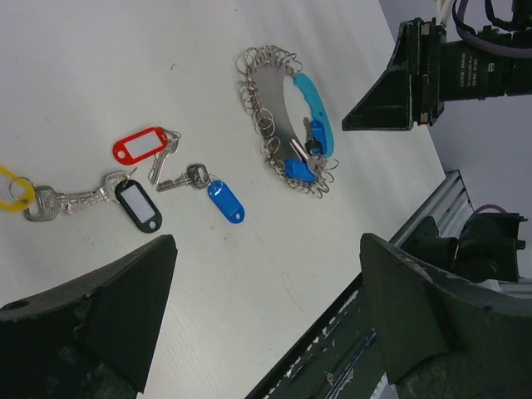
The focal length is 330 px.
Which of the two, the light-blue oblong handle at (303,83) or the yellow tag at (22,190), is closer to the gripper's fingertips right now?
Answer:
The yellow tag
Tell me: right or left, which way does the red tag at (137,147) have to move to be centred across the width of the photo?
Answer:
Right
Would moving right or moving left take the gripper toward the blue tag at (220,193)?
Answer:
Left
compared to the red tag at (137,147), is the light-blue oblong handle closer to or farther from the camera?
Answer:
Farther
